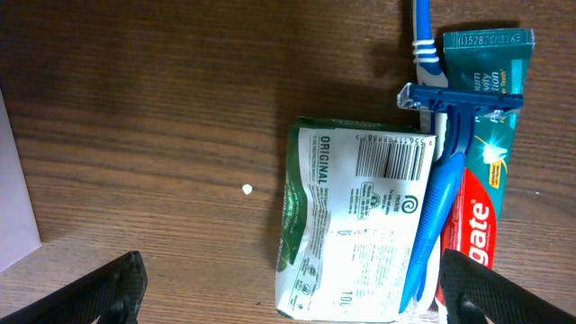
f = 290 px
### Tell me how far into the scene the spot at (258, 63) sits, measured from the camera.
approximately 0.129 meters

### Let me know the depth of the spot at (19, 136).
approximately 0.140 meters

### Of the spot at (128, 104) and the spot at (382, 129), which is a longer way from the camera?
the spot at (128, 104)

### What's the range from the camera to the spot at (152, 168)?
approximately 0.143 meters

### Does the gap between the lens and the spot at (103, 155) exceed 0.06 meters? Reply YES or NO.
YES

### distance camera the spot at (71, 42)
approximately 0.129 meters

